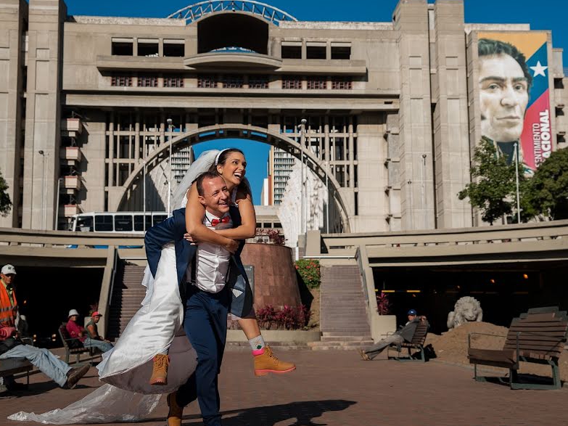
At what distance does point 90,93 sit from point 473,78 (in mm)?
27343

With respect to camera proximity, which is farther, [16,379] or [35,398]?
[16,379]

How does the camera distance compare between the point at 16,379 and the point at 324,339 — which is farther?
the point at 324,339

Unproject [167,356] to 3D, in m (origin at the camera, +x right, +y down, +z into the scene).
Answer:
(-0.88, 1.08, 5.86)

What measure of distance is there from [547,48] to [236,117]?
23095mm

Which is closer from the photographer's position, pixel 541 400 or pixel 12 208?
pixel 541 400

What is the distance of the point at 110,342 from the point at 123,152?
45.9 meters

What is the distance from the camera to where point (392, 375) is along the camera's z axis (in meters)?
13.2

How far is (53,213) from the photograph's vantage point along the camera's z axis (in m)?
52.7

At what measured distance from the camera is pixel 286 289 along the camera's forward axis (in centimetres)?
2933

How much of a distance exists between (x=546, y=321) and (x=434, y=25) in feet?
163

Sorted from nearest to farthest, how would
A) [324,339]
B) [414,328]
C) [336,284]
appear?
[414,328] < [324,339] < [336,284]

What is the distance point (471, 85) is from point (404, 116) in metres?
5.34

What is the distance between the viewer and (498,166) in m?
45.3

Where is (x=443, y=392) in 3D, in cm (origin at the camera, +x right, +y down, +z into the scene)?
(209, 234, 1010)

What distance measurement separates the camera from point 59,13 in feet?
182

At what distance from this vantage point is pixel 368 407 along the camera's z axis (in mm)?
8292

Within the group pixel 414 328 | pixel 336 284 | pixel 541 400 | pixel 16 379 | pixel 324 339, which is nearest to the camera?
pixel 541 400

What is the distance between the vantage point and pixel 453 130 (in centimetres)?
5507

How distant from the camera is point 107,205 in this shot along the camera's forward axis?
56.4 metres

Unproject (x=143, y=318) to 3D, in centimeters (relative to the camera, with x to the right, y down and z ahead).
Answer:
(-106, 80, 590)

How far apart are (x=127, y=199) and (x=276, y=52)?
15.4m

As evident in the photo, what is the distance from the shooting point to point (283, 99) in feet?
185
